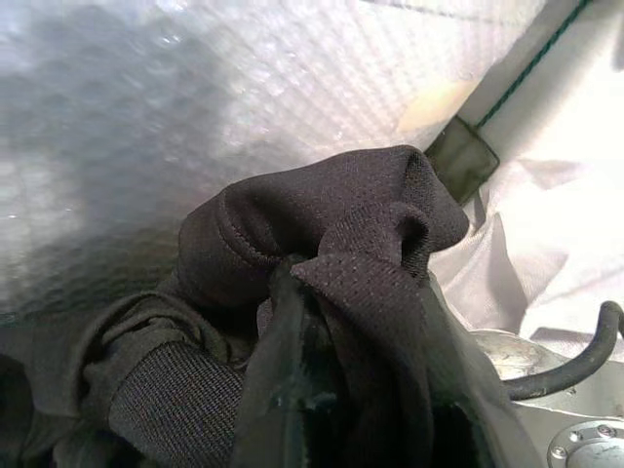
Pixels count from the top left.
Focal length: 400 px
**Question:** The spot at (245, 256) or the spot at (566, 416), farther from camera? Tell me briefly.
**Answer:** The spot at (566, 416) is deeper.

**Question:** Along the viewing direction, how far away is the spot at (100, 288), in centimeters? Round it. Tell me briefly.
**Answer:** Depth: 16cm.

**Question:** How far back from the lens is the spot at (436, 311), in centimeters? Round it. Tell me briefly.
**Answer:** Roughly 7cm.

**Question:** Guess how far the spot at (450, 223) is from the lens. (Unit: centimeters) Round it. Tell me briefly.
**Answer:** The camera is 9cm from the spot at (450, 223).

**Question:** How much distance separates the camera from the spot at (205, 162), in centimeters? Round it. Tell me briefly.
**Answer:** 14cm or so.

